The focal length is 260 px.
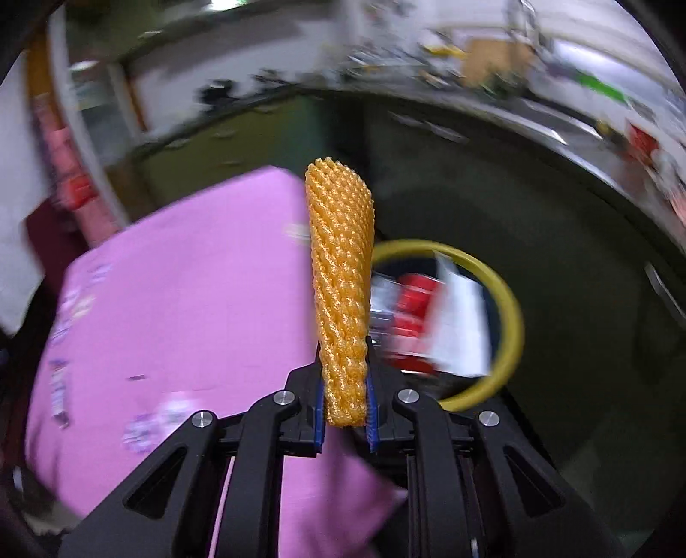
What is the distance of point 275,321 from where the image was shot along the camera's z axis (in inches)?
9.74

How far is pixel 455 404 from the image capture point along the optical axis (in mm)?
206

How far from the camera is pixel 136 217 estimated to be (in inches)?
47.99

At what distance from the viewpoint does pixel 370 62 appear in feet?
3.429

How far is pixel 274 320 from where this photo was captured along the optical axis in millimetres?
248

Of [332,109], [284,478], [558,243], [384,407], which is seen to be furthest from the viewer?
[332,109]

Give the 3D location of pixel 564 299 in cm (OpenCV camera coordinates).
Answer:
(45.6, 3.5, 39.4)

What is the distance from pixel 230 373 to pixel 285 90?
6.197 ft

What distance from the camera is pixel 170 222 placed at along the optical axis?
16.83 inches

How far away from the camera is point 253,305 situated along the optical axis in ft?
0.872

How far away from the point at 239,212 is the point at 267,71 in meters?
1.813

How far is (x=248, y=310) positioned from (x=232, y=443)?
212 mm

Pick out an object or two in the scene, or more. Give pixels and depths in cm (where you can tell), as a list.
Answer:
- yellow-rimmed trash bin (508,313): 25.9 cm
- orange foam net sleeve (342,292)
- red can (414,301): 27.3 cm

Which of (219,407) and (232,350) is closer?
(219,407)

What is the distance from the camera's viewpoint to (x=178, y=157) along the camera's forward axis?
1.424 meters

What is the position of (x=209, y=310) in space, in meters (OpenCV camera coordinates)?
(-0.146, 0.031, 0.269)

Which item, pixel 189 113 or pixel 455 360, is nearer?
pixel 455 360

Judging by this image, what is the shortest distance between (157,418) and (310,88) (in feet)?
5.912
